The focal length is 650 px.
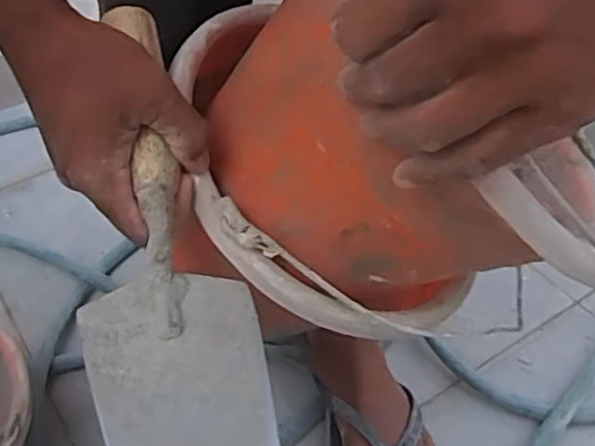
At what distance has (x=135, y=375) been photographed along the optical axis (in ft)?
1.025

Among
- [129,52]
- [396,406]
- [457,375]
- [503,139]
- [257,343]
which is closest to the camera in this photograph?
[503,139]

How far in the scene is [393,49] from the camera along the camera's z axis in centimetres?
22.8

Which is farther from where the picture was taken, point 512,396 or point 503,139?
point 512,396

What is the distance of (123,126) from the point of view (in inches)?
12.05

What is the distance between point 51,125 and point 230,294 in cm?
12.8

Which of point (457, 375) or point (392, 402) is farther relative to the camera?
point (457, 375)

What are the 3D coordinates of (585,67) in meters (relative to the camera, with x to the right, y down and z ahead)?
(0.087, -0.048, 0.210)

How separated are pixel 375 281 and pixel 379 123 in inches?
4.69

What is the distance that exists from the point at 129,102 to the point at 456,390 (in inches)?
21.12

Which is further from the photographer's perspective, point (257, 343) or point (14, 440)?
point (14, 440)

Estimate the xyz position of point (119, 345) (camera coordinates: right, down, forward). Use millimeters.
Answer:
(-90, 62, 317)

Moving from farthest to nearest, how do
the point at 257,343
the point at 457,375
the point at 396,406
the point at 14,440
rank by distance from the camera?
the point at 457,375, the point at 396,406, the point at 14,440, the point at 257,343

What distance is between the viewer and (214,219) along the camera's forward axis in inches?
13.40

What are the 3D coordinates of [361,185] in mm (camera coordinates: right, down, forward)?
(29, -18, 308)

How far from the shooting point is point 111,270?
78.7cm

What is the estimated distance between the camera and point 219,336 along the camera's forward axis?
33.6cm

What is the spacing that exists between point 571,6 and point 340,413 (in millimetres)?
500

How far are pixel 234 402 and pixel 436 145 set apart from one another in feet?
0.537

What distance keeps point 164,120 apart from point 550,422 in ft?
1.772

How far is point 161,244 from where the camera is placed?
322 millimetres

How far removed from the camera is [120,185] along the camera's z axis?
12.30 inches

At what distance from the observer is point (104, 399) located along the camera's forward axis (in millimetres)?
301
